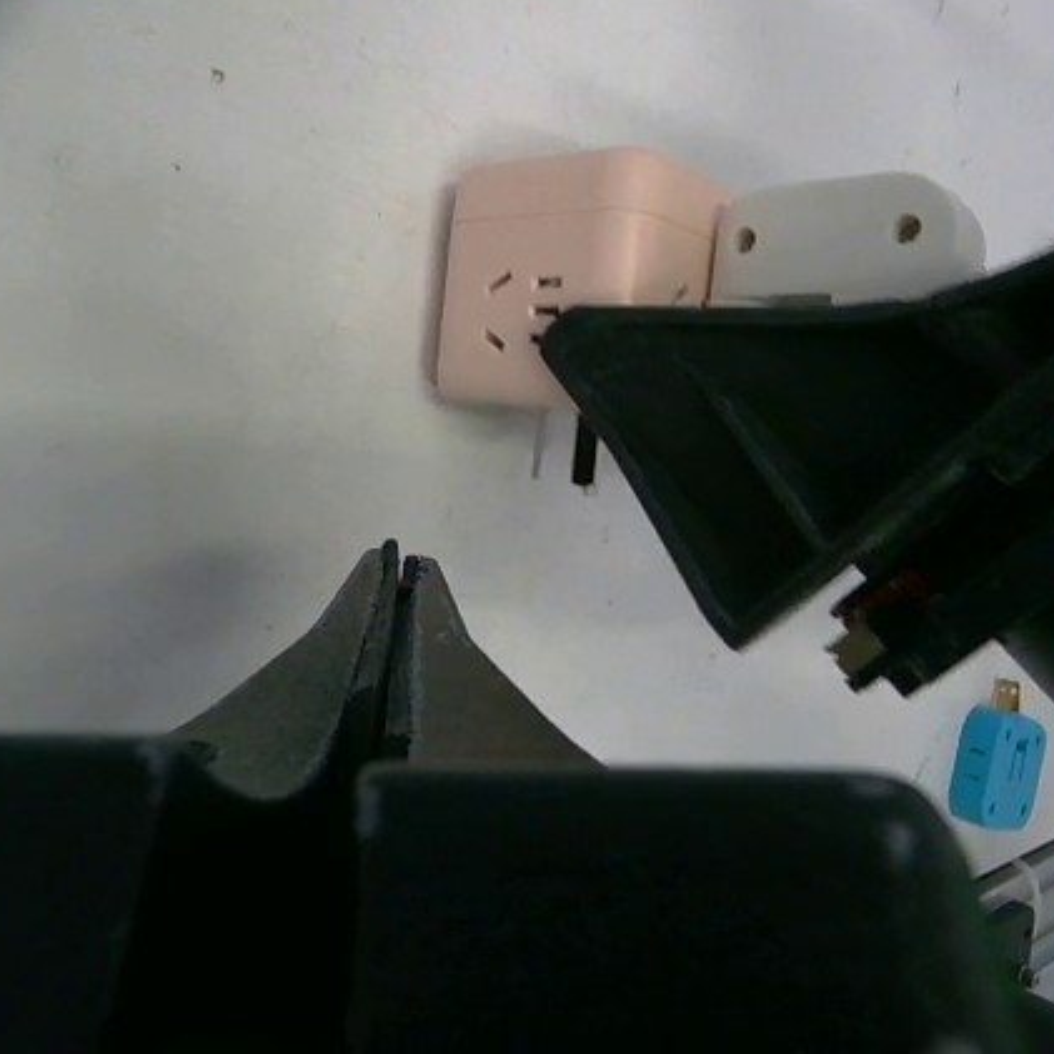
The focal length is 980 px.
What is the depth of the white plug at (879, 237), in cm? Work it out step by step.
Physical size: about 5.3 cm
Edges: (718, 250), (982, 229)
Size in pixels = sqrt((982 - 718)^2 + (250 - 229)^2) = 265 px
Depth = focal length * physical size / size in pixels = 980 * 5.3 / 265 = 19.6 cm
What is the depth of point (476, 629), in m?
0.28
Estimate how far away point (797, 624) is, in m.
0.38
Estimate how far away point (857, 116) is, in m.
0.37
